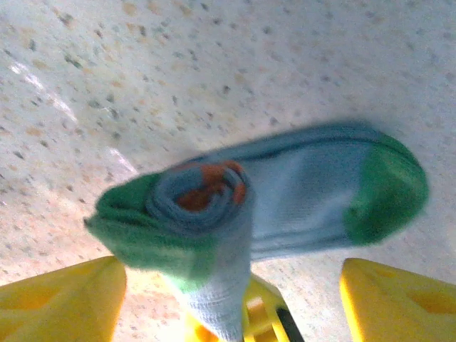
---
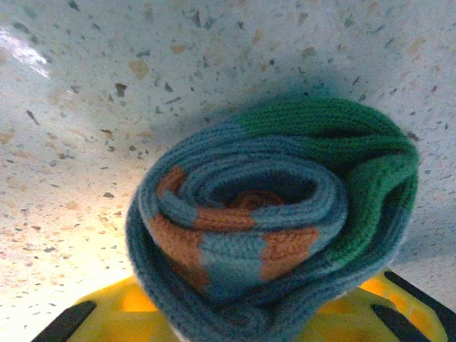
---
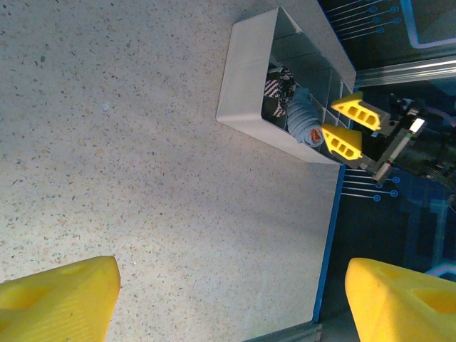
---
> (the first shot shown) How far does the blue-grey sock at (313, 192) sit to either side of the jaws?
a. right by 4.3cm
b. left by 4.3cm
a
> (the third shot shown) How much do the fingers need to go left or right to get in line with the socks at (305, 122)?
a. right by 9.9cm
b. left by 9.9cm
a
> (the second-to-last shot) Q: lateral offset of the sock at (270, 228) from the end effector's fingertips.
Right by 0.8cm
